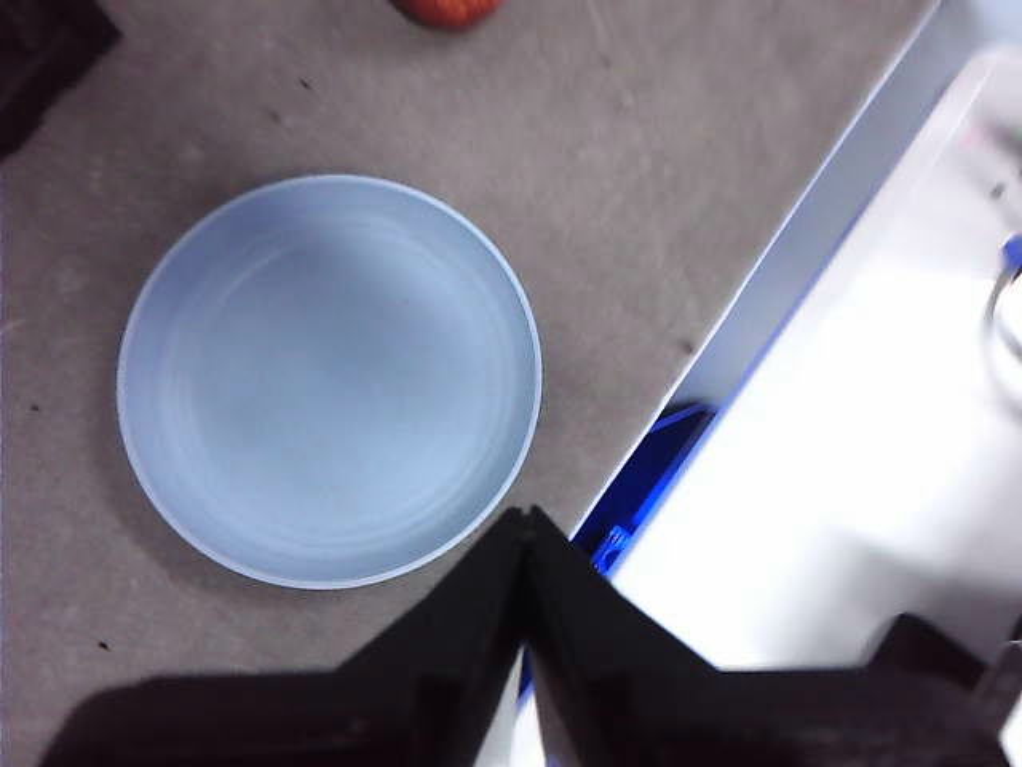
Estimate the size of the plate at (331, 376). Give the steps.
Actual size ≈ 20.0 cm
Opposite edges: (117, 381), (540, 381)
Size in the image = 540 − 117 = 423 px
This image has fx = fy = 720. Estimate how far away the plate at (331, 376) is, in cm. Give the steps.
Distance from the camera = focal length × actual size / size in the image = 720 × 20.0 / 423 = 34.0 cm
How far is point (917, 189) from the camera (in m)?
0.397
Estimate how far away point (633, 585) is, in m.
0.358
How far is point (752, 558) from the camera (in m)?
0.359
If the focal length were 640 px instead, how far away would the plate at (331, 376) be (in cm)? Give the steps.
Distance from the camera = focal length × actual size / size in the image = 640 × 20.0 / 423 = 30.3 cm
